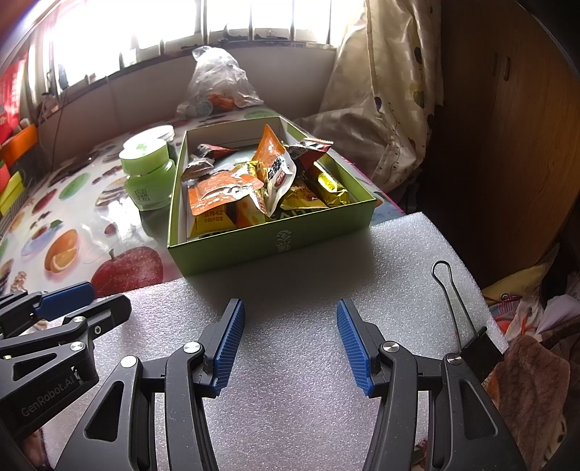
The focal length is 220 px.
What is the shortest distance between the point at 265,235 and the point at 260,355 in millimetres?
73

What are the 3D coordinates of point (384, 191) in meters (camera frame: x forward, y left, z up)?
(0.552, -0.258, 0.150)

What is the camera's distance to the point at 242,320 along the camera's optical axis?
0.114 metres

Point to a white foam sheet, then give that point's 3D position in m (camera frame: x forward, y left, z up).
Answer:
[297,326], at (0.121, -0.005, -0.045)

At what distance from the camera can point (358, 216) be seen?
0.158m

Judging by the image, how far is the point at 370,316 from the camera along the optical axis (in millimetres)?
123

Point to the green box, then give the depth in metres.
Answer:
(276, 243), 0.149 metres

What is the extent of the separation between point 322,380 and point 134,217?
229mm

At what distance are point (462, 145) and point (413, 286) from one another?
2.275 feet

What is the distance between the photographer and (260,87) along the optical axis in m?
0.586

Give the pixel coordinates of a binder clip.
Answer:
[483, 354]

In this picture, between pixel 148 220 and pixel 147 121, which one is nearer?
pixel 148 220

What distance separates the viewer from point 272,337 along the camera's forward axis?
116mm

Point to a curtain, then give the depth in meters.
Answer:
[392, 109], 0.475 meters

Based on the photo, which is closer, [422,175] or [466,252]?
[466,252]

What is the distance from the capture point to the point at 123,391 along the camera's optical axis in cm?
4.5

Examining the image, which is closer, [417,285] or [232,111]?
[417,285]

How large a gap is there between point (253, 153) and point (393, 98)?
47.5cm

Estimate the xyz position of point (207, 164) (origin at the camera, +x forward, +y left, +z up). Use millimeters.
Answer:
(204, 82, 83)

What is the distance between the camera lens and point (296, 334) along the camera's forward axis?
118 mm

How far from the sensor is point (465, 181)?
547mm
